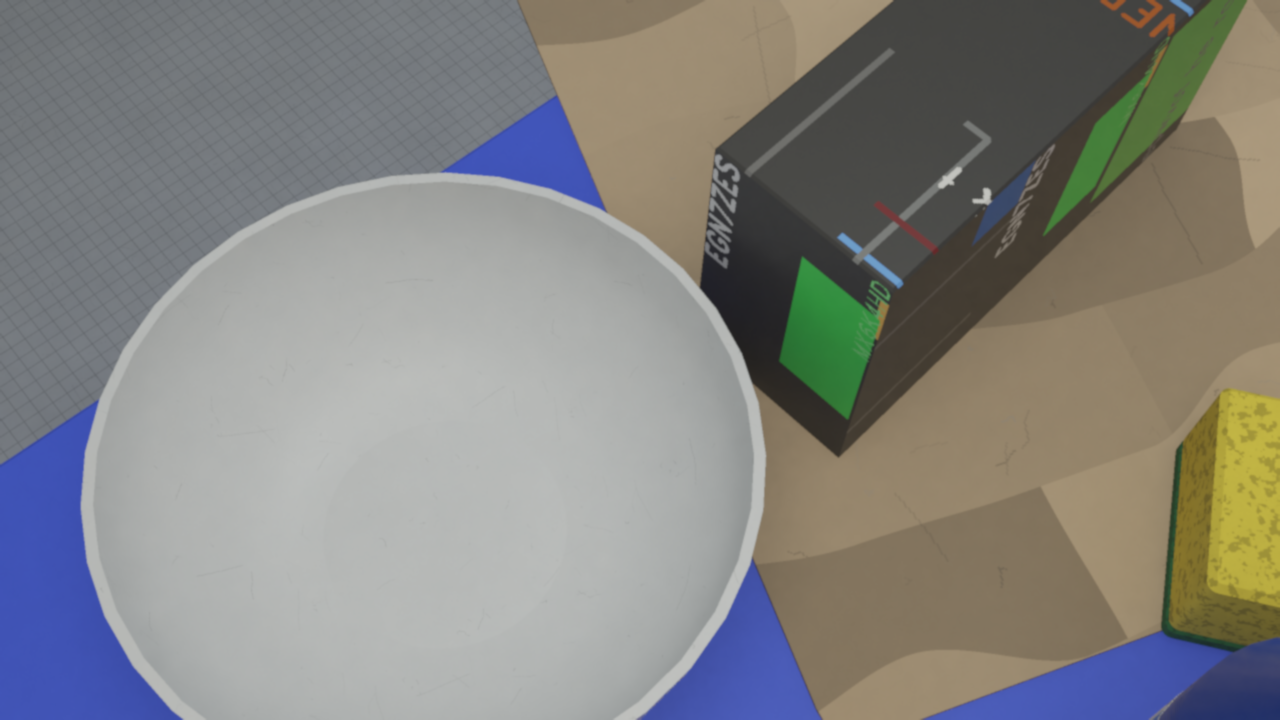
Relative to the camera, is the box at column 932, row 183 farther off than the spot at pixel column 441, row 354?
no
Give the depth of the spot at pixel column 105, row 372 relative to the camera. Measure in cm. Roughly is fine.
That's 122 cm.
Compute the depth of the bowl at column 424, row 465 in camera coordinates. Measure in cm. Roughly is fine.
That's 46 cm.
